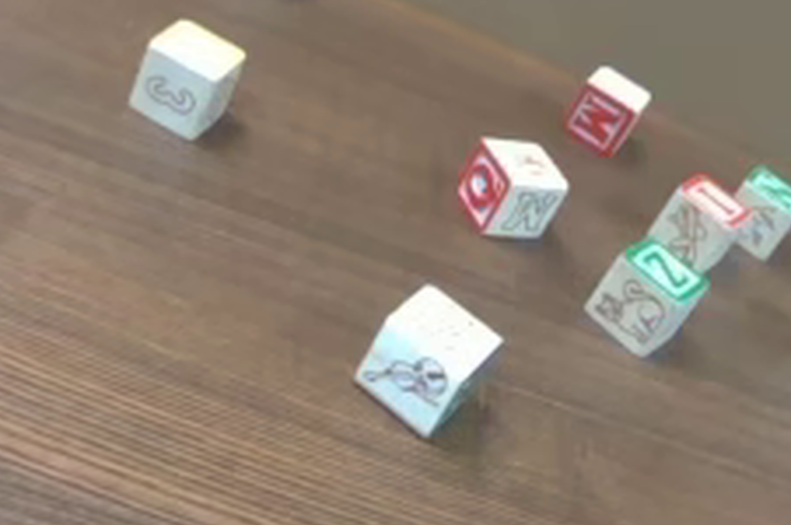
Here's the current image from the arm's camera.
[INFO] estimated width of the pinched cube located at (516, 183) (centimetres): 4
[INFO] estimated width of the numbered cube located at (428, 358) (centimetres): 3
